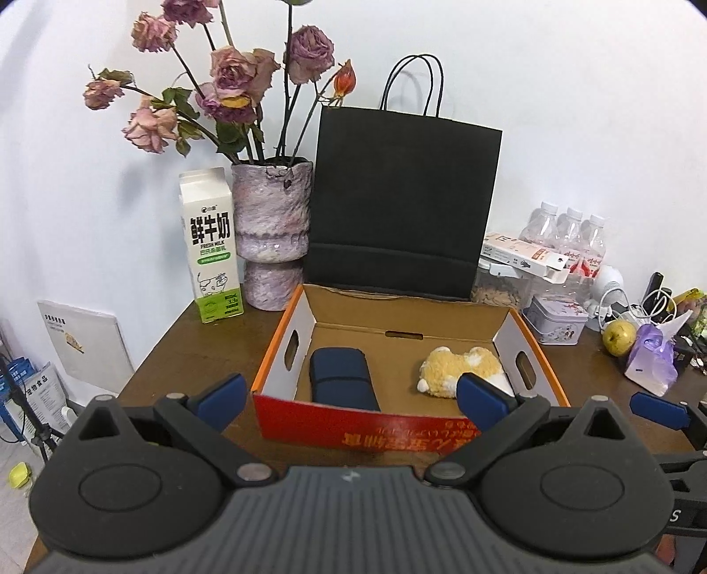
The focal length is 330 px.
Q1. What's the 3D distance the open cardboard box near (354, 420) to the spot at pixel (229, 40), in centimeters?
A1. 47.0 cm

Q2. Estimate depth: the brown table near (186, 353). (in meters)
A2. 0.419 m

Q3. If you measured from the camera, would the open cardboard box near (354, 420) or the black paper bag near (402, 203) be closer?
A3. the open cardboard box

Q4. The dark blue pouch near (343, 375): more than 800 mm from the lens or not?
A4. nope

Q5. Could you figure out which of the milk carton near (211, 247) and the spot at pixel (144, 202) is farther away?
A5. the spot at pixel (144, 202)

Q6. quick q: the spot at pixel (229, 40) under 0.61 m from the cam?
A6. yep

